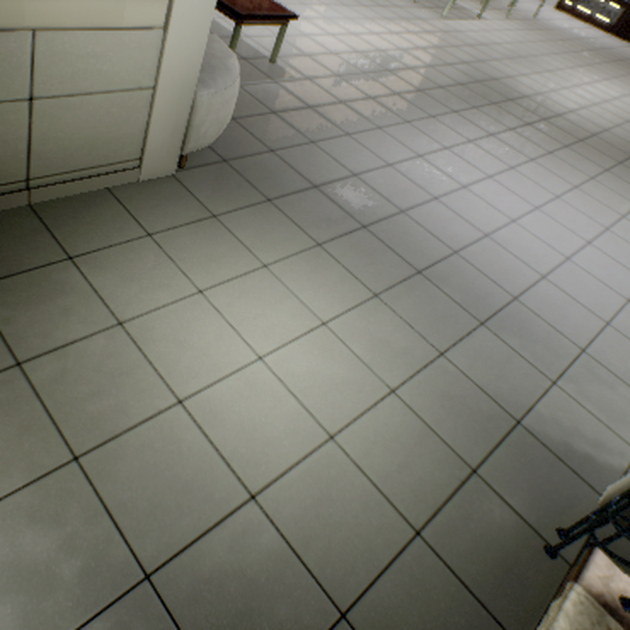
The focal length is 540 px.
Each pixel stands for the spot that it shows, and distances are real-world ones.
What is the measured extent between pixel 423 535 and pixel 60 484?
147 centimetres

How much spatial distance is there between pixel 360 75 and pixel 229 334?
178 inches

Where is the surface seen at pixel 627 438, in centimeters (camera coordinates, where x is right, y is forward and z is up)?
(167, 339, -65)

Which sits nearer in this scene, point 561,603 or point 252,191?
point 561,603

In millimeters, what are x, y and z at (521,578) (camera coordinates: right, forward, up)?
(805, 2509, -1046)

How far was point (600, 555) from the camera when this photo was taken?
2.51 m

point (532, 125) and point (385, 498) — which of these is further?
point (532, 125)

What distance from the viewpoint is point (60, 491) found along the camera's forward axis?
1.95 m

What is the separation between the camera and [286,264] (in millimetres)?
3316

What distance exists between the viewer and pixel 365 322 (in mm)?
3223

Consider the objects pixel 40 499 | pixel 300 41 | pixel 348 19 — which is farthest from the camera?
pixel 348 19

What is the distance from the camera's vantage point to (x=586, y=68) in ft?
33.7

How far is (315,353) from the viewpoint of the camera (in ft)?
9.54

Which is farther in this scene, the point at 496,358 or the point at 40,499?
the point at 496,358

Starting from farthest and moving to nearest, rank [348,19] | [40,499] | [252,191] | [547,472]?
[348,19]
[252,191]
[547,472]
[40,499]

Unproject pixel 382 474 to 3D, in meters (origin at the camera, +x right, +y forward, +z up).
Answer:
(0.27, 2.57, -0.68)

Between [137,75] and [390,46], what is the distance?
5544 millimetres

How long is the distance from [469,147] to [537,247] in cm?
158

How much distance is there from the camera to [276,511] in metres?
2.25

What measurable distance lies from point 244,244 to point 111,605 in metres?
2.04

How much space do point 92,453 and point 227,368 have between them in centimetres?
75

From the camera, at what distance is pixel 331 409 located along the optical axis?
106 inches

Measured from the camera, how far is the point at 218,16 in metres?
6.01
